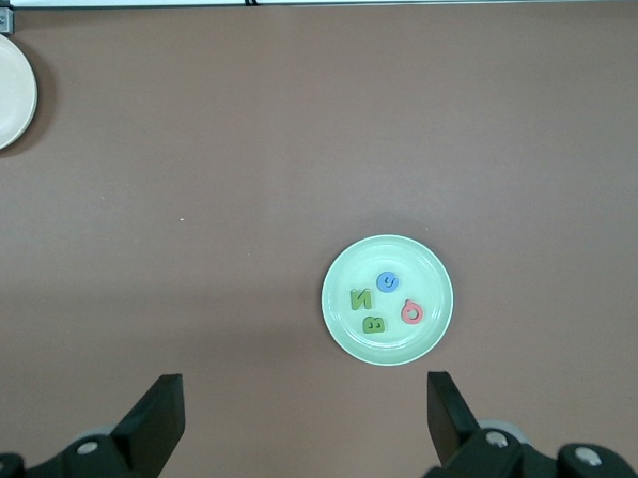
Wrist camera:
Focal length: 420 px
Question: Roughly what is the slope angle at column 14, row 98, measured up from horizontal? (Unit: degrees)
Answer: 2

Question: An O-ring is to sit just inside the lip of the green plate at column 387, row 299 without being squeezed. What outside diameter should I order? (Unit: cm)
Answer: 19

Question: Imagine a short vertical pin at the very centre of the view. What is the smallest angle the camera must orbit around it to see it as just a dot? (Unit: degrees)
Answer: 3

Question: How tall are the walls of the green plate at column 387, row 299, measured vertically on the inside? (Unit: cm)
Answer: 2

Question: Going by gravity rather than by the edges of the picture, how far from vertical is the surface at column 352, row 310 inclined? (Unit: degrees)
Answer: 88

